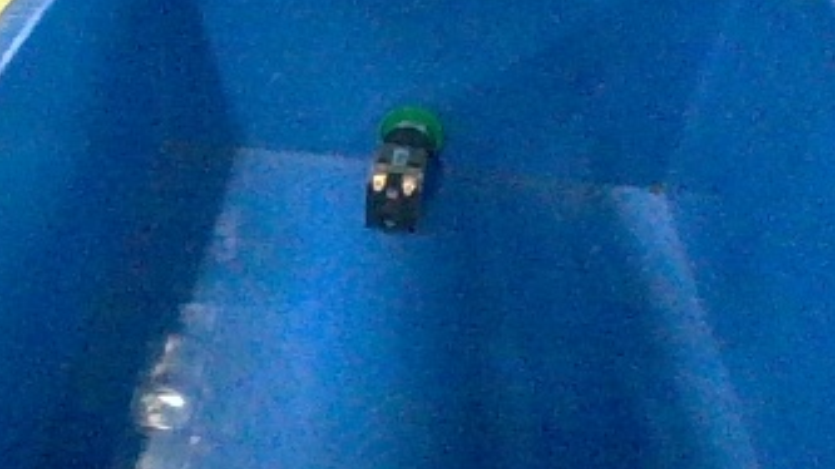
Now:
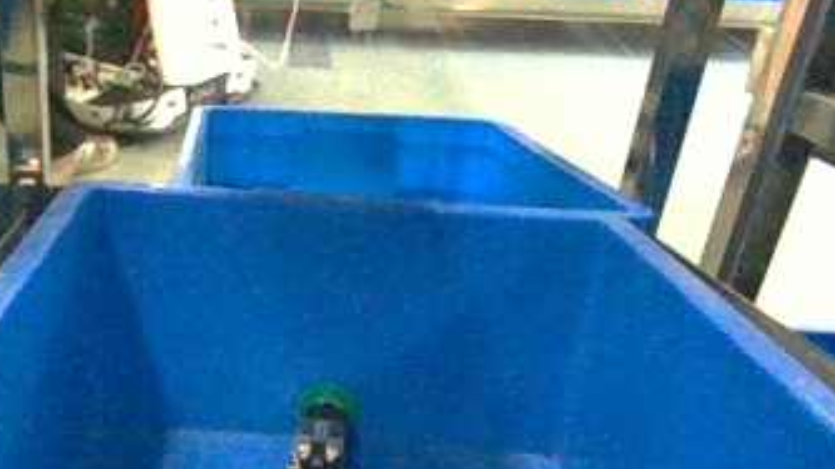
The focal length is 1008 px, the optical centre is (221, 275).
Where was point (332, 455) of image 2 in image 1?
[409, 187]
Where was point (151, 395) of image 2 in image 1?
[220, 111]
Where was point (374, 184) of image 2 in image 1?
out of view
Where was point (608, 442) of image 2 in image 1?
[725, 183]
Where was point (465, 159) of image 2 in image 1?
out of view
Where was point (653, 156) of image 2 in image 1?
out of view
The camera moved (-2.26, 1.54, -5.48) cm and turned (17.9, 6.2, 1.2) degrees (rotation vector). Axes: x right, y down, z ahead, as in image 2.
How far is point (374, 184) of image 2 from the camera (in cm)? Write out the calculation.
Match in image 1: out of view, so can't triangulate
Depth by eye ~ 108.4 cm
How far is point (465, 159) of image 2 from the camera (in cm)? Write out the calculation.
Match in image 1: out of view, so can't triangulate
Depth by eye ~ 107.9 cm
